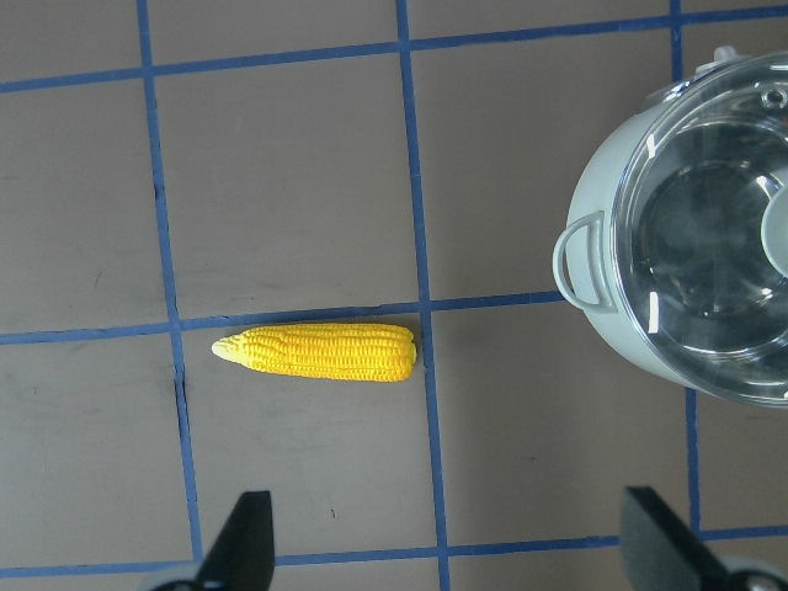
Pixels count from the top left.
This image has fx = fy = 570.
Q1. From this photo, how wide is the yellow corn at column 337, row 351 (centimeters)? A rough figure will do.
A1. 5

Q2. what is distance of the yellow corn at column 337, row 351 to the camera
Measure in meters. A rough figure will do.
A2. 0.49

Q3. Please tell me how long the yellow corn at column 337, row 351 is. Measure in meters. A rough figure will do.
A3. 0.19

